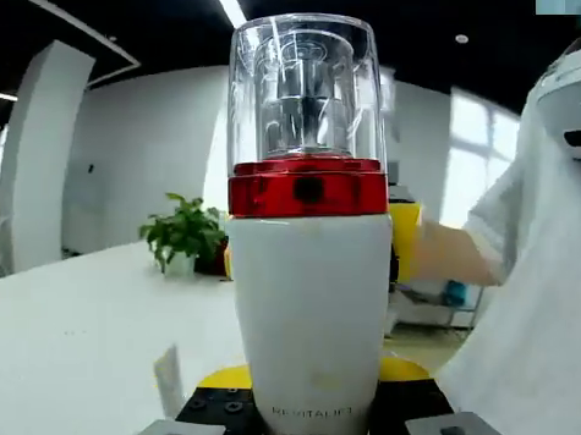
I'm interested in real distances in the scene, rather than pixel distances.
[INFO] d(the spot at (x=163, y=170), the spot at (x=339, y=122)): 293 centimeters
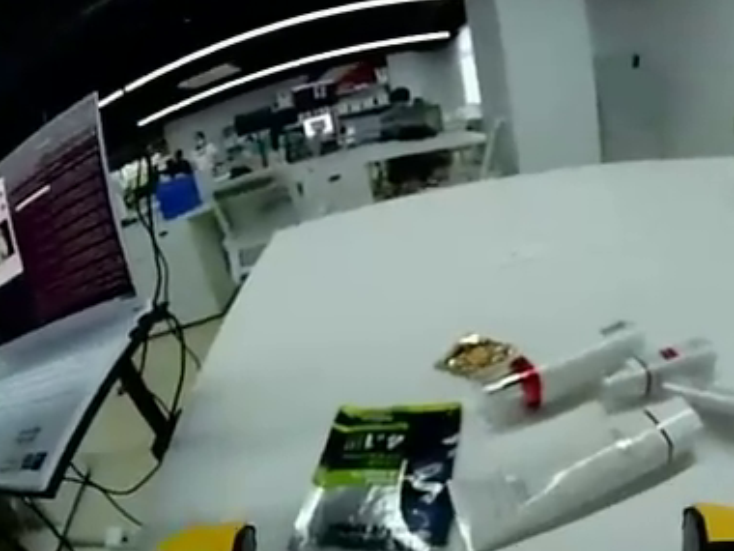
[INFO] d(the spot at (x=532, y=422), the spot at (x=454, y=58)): 601 centimeters
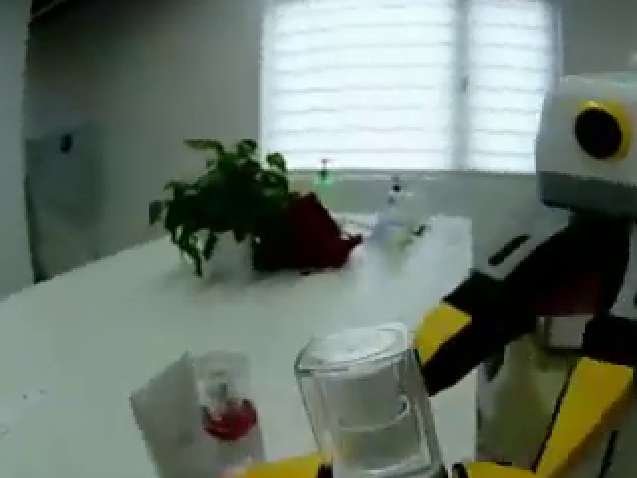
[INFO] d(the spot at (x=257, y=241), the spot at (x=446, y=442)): 83 centimeters
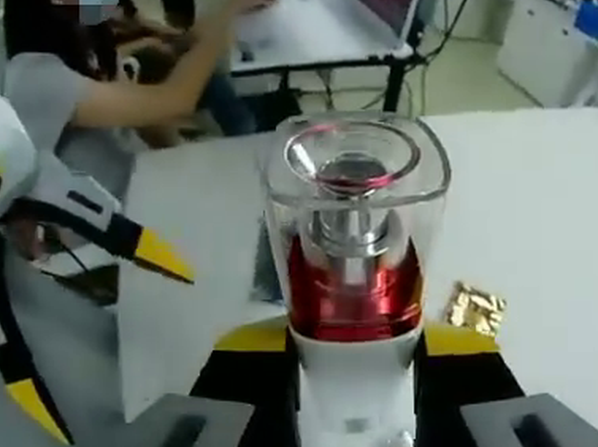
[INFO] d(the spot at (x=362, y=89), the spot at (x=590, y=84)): 143 centimeters
